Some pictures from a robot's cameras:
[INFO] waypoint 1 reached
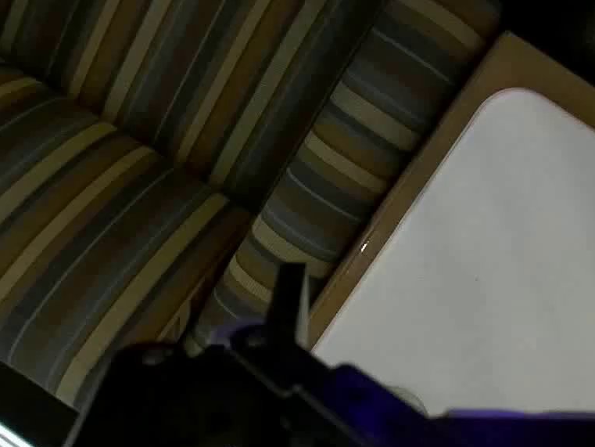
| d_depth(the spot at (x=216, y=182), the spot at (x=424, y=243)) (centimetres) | 30.0 |
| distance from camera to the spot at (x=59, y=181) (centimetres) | 83.6 |
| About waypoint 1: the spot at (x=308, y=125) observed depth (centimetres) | 89.9 |
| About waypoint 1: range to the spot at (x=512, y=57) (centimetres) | 61.5 |
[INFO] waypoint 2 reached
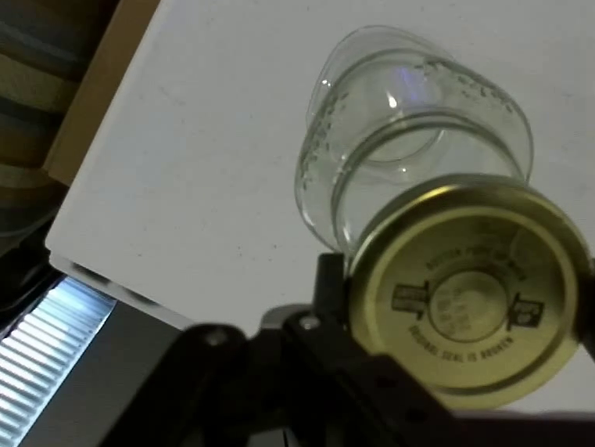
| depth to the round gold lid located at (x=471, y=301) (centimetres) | 14.2 |
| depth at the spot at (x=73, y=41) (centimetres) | 37.9 |
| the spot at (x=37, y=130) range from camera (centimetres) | 41.2 |
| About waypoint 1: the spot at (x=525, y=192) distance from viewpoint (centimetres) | 61.7 |
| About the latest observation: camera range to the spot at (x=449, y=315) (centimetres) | 14.4 |
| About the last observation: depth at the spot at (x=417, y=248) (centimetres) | 14.0 |
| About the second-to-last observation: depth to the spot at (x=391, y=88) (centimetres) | 67.0 |
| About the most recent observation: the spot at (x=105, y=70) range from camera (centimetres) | 37.8 |
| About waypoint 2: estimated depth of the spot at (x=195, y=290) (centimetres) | 39.5 |
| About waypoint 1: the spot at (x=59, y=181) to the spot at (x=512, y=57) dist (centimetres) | 61.9 |
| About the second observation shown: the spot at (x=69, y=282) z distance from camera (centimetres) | 109.7 |
